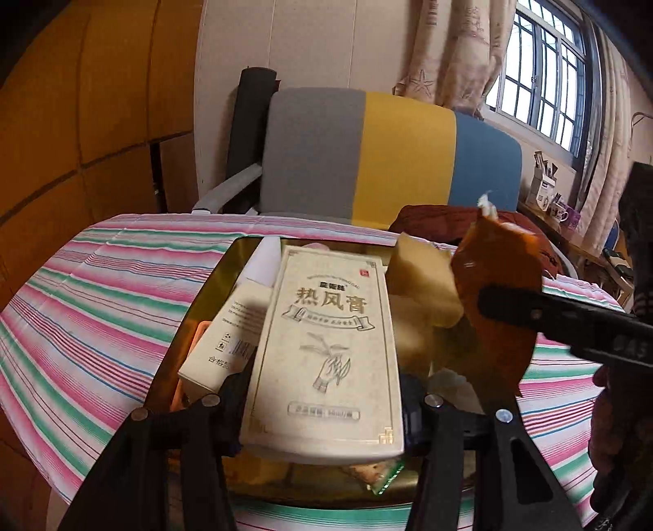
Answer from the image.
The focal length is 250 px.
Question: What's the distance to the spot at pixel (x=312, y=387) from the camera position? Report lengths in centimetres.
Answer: 7.5 centimetres.

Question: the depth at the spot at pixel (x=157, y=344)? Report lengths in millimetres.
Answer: 220 millimetres.

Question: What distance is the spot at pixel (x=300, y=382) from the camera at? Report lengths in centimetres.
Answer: 7.6 centimetres.

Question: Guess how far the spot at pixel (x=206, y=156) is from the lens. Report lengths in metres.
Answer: 1.152 metres.

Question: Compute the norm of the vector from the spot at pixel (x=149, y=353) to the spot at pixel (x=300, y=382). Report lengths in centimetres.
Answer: 22.1 centimetres.

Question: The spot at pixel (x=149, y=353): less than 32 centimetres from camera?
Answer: Yes.

